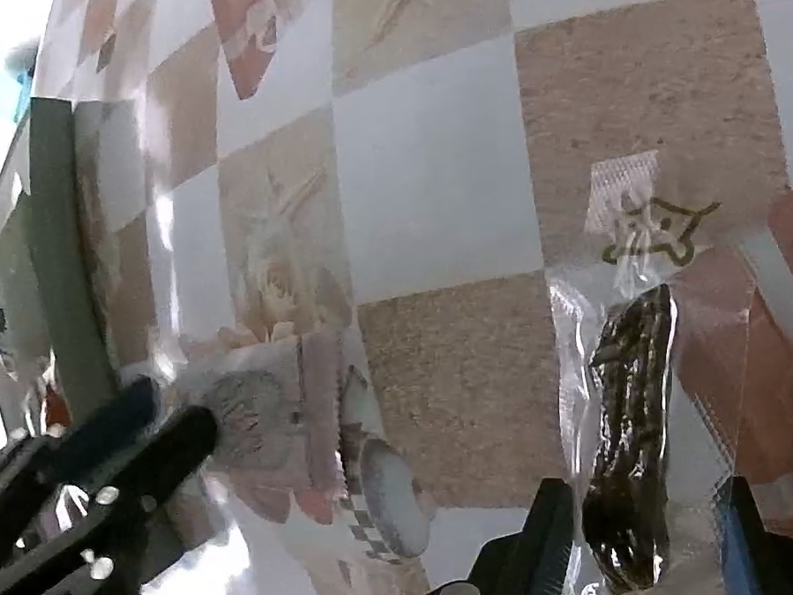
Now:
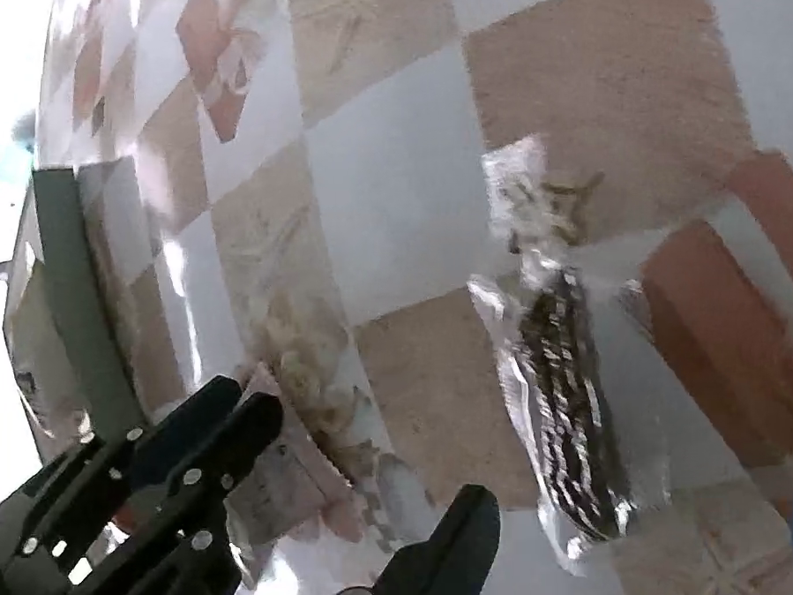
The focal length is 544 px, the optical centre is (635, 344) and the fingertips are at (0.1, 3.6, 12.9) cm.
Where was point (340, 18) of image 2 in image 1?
out of view
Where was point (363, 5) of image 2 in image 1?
out of view
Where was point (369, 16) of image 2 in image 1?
out of view
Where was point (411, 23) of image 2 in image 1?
[463, 8]
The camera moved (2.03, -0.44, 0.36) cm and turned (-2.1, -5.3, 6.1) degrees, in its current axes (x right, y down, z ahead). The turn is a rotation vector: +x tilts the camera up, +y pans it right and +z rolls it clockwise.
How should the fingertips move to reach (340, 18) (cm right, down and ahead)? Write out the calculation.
In image 1: out of view, so can't triangulate
Depth by eye ≈ 15.9 cm
Right of the camera ≈ -11.4 cm
Down from the camera ≈ -12.6 cm
Offset = (right, down, depth) - fingertips = (-11.4, -12.6, 15.9) - (0.1, 3.6, 12.9) = (-11.5, -16.2, 3.0) cm
Between the fingers? no
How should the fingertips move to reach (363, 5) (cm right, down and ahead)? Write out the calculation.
In image 1: out of view, so can't triangulate
Depth by eye ≈ 15.6 cm
Right of the camera ≈ -10.2 cm
Down from the camera ≈ -12.7 cm
Offset = (right, down, depth) - fingertips = (-10.2, -12.7, 15.6) - (0.1, 3.6, 12.9) = (-10.3, -16.3, 2.7) cm
Between the fingers? no
